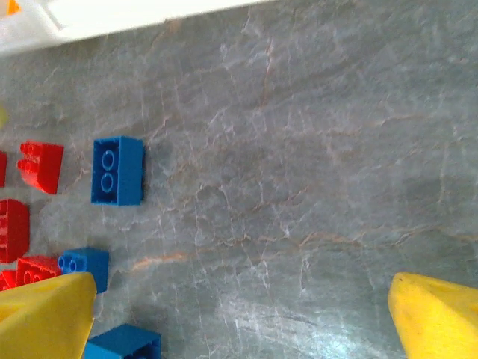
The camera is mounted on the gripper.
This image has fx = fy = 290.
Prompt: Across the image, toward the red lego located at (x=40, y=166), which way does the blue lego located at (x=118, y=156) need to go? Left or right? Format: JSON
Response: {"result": "left"}

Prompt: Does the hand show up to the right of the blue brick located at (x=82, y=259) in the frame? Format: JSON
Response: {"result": true}

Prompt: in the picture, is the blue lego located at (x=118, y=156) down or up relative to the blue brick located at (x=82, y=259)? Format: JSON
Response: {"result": "up"}

